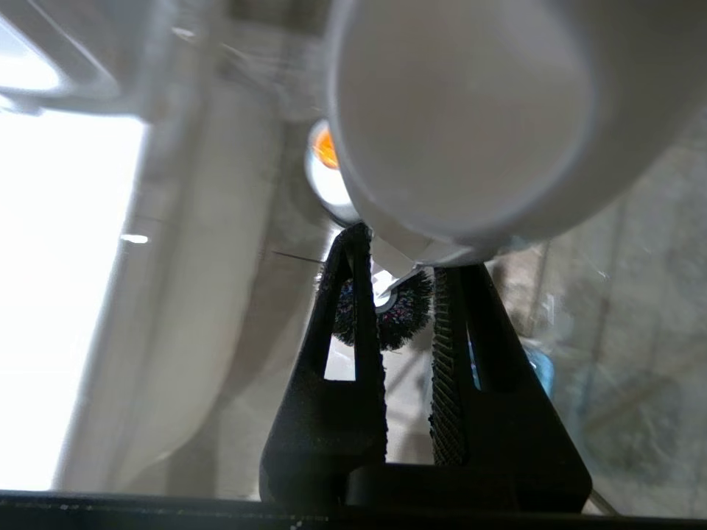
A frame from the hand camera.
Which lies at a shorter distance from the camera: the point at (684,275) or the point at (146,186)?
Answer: point at (146,186)
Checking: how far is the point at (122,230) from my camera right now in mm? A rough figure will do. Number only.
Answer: 223
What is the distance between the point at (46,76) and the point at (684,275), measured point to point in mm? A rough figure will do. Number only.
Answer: 675
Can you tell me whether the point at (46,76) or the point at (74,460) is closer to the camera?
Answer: point at (46,76)
